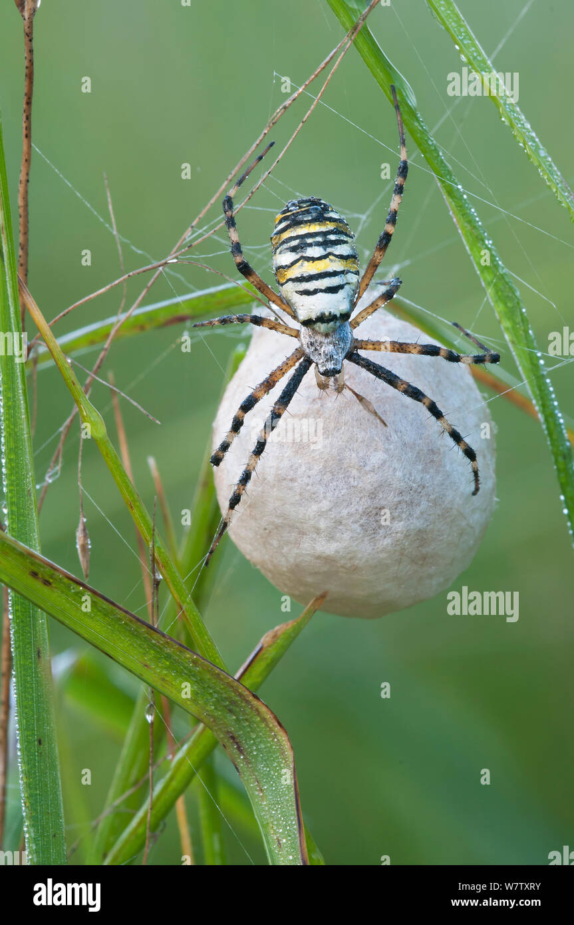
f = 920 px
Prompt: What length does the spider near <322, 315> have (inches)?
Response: 1.7 in.

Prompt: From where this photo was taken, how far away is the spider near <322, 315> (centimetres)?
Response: 7.7 cm.

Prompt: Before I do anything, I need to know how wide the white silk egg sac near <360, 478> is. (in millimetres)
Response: 24 mm.

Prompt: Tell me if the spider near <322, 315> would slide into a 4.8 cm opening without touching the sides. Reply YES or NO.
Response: YES.

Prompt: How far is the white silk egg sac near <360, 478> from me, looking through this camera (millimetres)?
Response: 71 mm.

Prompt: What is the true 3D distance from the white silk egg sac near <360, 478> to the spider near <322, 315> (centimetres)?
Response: 1.5 cm.

